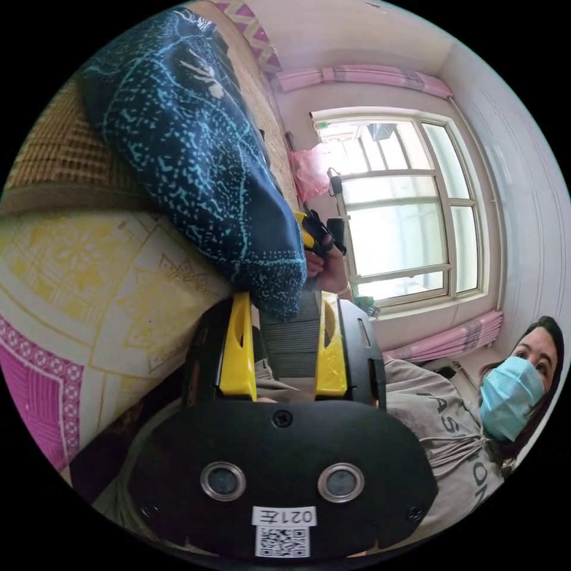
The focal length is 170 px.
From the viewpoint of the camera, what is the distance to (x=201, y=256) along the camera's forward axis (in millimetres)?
126

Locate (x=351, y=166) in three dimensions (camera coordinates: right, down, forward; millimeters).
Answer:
(626, -1232, 1342)

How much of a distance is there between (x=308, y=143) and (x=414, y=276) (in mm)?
1717

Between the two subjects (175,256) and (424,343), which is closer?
(175,256)

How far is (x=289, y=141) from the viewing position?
3.855ft

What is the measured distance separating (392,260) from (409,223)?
0.439 meters

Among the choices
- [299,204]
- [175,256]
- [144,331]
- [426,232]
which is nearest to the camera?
[144,331]

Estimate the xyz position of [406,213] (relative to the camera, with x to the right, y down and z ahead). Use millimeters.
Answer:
(1203, -779, 1363)

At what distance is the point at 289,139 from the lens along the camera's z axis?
116.6cm

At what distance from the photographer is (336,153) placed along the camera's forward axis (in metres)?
1.315

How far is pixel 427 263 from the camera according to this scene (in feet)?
4.714

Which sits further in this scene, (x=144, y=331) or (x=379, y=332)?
(x=379, y=332)

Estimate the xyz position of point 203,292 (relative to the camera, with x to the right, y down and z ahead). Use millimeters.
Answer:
(-70, 3, 127)

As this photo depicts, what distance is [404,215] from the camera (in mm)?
1371

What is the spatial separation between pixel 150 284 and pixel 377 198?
186.2 centimetres

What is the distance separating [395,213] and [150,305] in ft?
6.291

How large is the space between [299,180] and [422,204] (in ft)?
4.482

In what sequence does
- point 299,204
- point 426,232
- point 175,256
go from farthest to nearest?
point 426,232 > point 299,204 > point 175,256

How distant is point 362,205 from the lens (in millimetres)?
1444

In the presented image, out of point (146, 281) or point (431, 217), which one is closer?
point (146, 281)

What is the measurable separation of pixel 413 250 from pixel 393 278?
1.275 feet

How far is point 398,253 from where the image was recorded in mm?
1489

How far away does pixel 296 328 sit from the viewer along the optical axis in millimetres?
1532
